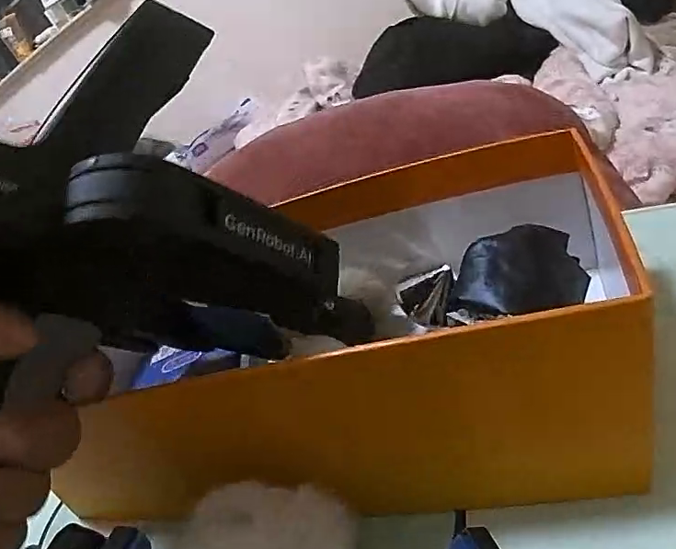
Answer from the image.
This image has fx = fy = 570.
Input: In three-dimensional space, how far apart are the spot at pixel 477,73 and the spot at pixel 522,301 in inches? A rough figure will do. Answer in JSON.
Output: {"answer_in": 34}
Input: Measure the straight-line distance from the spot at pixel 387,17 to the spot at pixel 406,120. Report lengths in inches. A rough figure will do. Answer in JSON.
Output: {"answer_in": 42}
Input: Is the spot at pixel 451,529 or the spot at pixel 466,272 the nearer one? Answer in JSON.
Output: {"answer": "spot at pixel 451,529"}
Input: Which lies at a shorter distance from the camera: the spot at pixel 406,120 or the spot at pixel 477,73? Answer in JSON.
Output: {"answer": "spot at pixel 406,120"}
